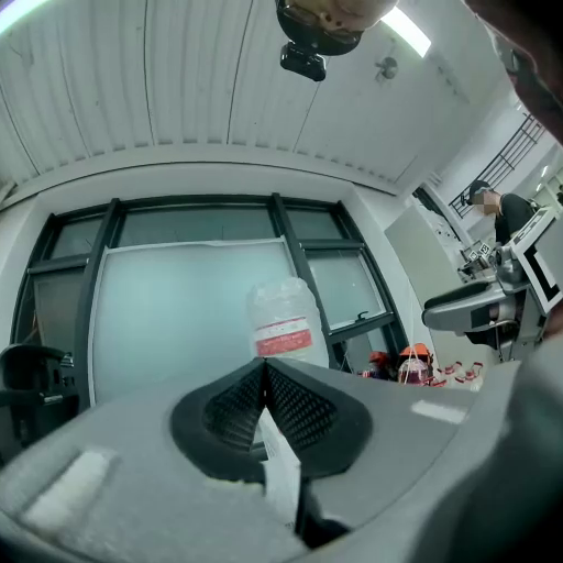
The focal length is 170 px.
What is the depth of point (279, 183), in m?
1.607
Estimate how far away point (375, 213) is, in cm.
158.8
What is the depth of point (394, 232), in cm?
132.7
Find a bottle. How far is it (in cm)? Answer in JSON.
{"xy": [283, 320], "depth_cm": 52.5}
